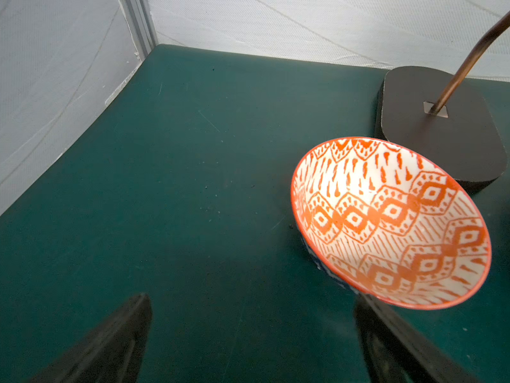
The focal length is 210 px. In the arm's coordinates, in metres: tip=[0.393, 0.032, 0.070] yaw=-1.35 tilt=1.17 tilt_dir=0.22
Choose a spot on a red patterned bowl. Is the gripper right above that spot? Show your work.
Red patterned bowl: at (391, 224)
Where the gripper would land: (254, 332)
Gap right in the picture ≈ 0.105 m
Gap up in the picture ≈ 0.061 m
Picture right, in the arm's axes = (cos(yaw), sin(yaw)) = (cos(-1.35), sin(-1.35)) = (0.219, -0.976)
Picture up, in the arm's axes = (-sin(yaw), cos(yaw)) = (0.976, 0.219)
Move = gap right × picture right + gap up × picture up = 0.105 × (0.219, -0.976) + 0.061 × (0.976, 0.219) = (0.083, -0.089) m
New position = tip + move = (0.393, 0.032) + (0.083, -0.089) = (0.476, -0.057) m
Length of the move = √(0.083² + (-0.089)²) = 0.122 m
Lined up (within 0.02 m)? 0.122 ≥ 0.02, so no
